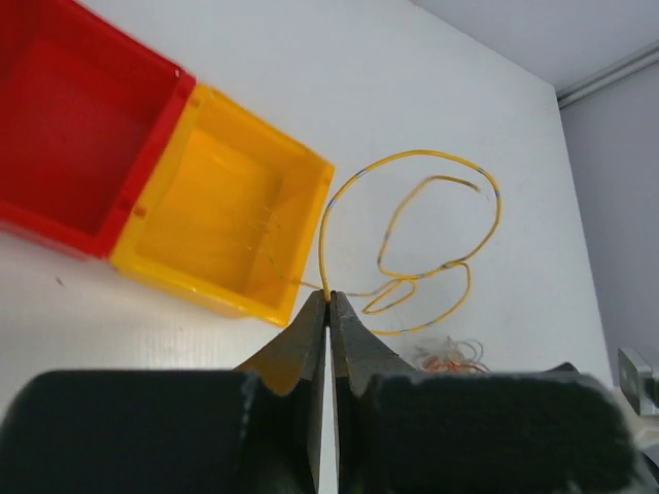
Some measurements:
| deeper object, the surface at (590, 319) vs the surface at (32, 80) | The surface at (590, 319). |
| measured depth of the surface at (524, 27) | 656 mm. |
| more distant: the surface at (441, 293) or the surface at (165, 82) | The surface at (441, 293). |
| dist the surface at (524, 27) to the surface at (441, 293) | 490 mm. |
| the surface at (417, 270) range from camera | 469 mm. |
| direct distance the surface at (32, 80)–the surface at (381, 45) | 393 mm. |
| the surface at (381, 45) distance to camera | 521 mm. |
